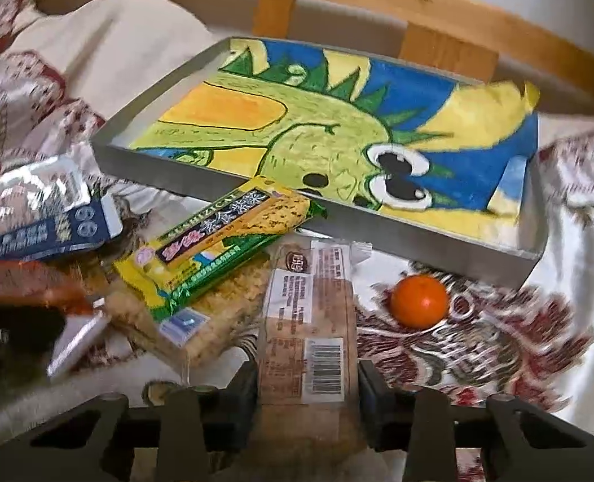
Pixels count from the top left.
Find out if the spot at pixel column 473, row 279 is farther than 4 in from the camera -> yes
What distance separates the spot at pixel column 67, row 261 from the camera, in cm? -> 22.5 cm
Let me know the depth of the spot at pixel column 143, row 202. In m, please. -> 0.307 m
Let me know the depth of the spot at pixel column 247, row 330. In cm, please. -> 21.1 cm
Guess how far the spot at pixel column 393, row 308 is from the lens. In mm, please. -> 236 mm
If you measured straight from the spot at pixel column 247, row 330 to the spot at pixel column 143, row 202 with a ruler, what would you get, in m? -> 0.153 m
